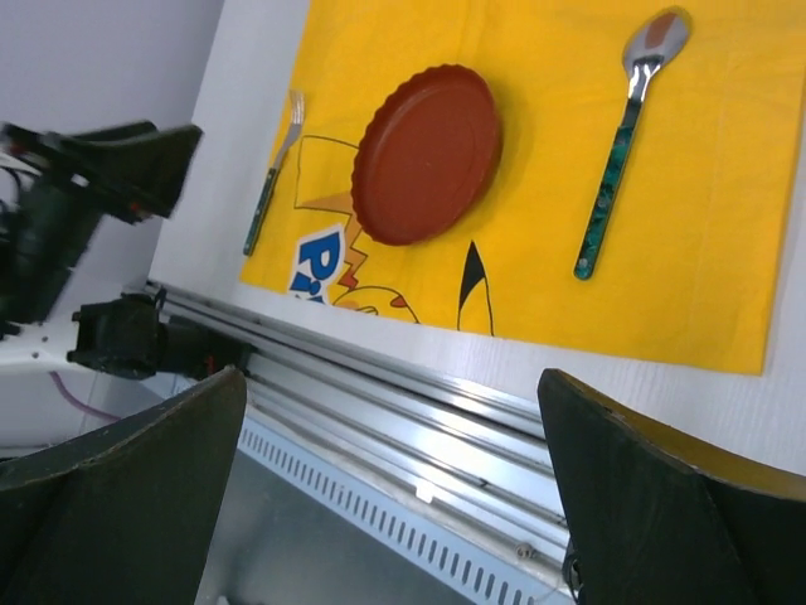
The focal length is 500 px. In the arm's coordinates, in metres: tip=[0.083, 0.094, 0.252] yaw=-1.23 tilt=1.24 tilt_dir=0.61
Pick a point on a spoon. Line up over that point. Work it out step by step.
Spoon: pixel (659, 40)
Spot straight below the gripper: (612, 413)
Gap right in the picture ≈ 0.067 m
Gap up in the picture ≈ 0.264 m
Picture right, in the arm's axes = (cos(yaw), sin(yaw)) = (cos(-1.23), sin(-1.23)) = (0.334, -0.942)
Picture up, in the arm's axes = (-sin(yaw), cos(yaw)) = (0.942, 0.334)
Move = gap right · picture right + gap up · picture up = 0.067 · (0.334, -0.942) + 0.264 · (0.942, 0.334) = (0.271, 0.025) m
Goal = tip + move = (0.083, 0.094) + (0.271, 0.025) = (0.354, 0.119) m
Distance to move = √(0.271² + 0.025²) = 0.272 m
Lined up before the move (within 0.02 m)? 0.272 ≥ 0.02, so no
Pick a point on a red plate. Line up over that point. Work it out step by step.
Red plate: pixel (430, 150)
Spot straight below the gripper: (612, 413)
Gap right in the picture ≈ -0.137 m
Gap up in the picture ≈ 0.251 m
Picture right, in the arm's axes = (cos(yaw), sin(yaw)) = (cos(-1.23), sin(-1.23)) = (0.334, -0.942)
Picture up, in the arm's axes = (-sin(yaw), cos(yaw)) = (0.942, 0.334)
Move = gap right · picture right + gap up · picture up = -0.137 · (0.334, -0.942) + 0.251 · (0.942, 0.334) = (0.191, 0.213) m
Goal = tip + move = (0.083, 0.094) + (0.191, 0.213) = (0.274, 0.307) m
Distance to move = √(0.191² + 0.213²) = 0.286 m
Lined up before the move (within 0.02 m)? 0.286 ≥ 0.02, so no
